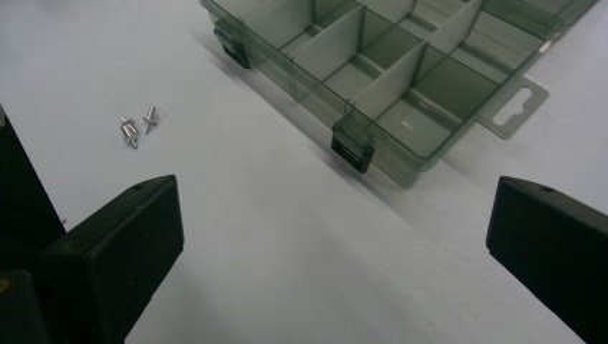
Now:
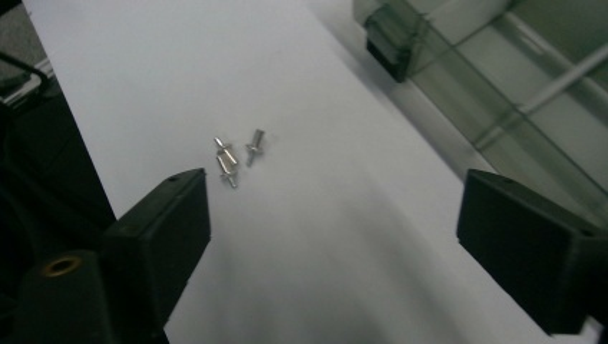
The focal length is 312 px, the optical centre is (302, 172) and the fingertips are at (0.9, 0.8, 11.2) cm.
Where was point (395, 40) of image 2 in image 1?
[229, 38]
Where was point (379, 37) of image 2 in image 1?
[223, 40]
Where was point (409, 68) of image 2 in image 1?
[248, 57]
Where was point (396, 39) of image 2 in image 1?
[230, 37]
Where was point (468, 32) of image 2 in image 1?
[286, 37]
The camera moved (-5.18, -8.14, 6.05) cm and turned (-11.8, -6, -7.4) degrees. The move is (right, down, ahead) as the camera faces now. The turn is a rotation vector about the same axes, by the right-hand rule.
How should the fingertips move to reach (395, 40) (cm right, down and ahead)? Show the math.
Match in image 1: (229, 38)
Lens distortion: small
Corrected for the turn = (229, 38) rotated by (11.8, 6, 7.4) degrees = (280, -51)
Shift in x = 280 - 395 = -115 px
Pixels from centre = 280 - 302 = -22 px
Depth = (focal length * move right - pixels from centre * move ahead) / shift = (312 * (-5.18) - (-22) * 6.05) / (-115) = (-1616.16 - (-133.1)) / (-115) = -1483.06 / (-115) = 12.9 cm
Right of the camera = (x - centre x) * depth / focal length = (395 - 302) * 12.9 / 312 = 3.8 cm
Down from the camera = (y - centre y) * depth / focal length = (40 - 172) * 12.9 / 312 = -5.5 cm
From the fingertips = (right, down, depth) - fingertips = (3.8, -5.5, 12.9) - (0.9, 0.8, 11.2) = (2.9, -6.3, 1.7) cm
Would closing now pinch that exact spot? no
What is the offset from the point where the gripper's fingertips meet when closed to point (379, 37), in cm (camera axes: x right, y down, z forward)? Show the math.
Match in image 1: (223, 40)
Lens distortion: small
Corrected for the turn = (223, 40) rotated by (11.8, 6, 7.4) degrees = (273, -49)
Shift in x = 273 - 379 = -106 px
Pixels from centre = 273 - 302 = -29 px
Depth = (focal length * move right - pixels from centre * move ahead) / shift = (312 * (-5.18) - (-29) * 6.05) / (-106) = (-1616.16 - (-175.45)) / (-106) = -1440.71 / (-106) = 13.6 cm
Right of the camera = (x - centre x) * depth / focal length = (379 - 302) * 13.6 / 312 = 3.4 cm
Down from the camera = (y - centre y) * depth / focal length = (37 - 172) * 13.6 / 312 = -5.9 cm
From the fingertips = (right, down, depth) - fingertips = (3.4, -5.9, 13.6) - (0.9, 0.8, 11.2) = (2.5, -6.7, 2.4) cm
Would closing now pinch that exact spot? no
